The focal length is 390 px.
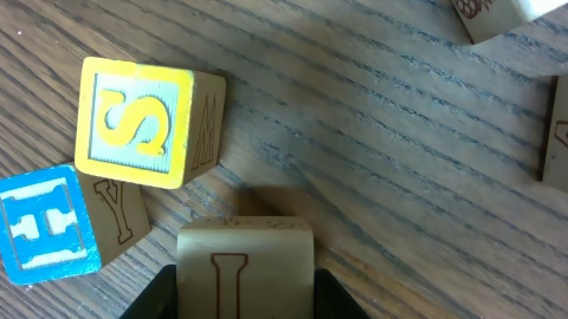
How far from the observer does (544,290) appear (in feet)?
0.393

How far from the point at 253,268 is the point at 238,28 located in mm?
73

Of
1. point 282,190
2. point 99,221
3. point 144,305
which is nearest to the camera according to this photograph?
point 144,305

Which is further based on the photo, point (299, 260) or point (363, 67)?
point (363, 67)

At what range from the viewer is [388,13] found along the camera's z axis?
11.3cm

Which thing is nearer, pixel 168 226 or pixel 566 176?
pixel 566 176

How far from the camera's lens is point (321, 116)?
11.9cm

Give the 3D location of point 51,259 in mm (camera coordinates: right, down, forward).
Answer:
(-64, 28, 102)

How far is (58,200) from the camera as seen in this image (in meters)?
0.099

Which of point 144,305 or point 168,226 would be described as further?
point 168,226

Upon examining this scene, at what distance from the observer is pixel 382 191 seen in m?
0.120

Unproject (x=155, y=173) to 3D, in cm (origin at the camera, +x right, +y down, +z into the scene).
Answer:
(-3.2, 0.3, 9.5)

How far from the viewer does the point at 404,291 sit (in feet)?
0.407

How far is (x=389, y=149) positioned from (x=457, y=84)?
27 millimetres

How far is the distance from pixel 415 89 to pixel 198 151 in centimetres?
6.6

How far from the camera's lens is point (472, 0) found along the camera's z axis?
0.099 meters

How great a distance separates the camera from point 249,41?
118 mm

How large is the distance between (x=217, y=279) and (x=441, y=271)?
7.4cm

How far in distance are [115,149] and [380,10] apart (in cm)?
8.4

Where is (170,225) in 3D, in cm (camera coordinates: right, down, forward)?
(-3.9, 2.2, 12.9)

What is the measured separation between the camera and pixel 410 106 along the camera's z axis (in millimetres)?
116

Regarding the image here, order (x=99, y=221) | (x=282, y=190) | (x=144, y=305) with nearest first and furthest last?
(x=144, y=305) < (x=99, y=221) < (x=282, y=190)
